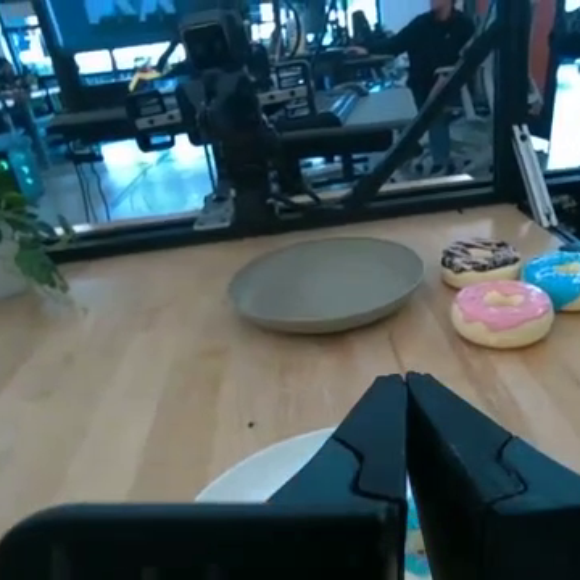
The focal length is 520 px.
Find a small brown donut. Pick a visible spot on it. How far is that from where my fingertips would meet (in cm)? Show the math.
Where the fingertips would meet: pixel (398, 386), depth ≈ 11.0 cm
Small brown donut: pixel (480, 258), depth ≈ 52.4 cm
Ahead = object depth − fingertip depth = 52.4 − 11.0 = 41.4 cm
Right of the fingertips ≈ 12.1 cm
Down from the fingertips ≈ -5.6 cm
Distance = √(ahead² + right² + down²) = √(41.4² + 12.1² + (-5.6)²) = 43.5 cm
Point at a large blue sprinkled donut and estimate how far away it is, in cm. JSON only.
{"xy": [577, 279], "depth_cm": 46.0}
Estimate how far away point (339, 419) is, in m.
0.37
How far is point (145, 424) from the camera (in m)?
0.38
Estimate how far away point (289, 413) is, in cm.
38.0
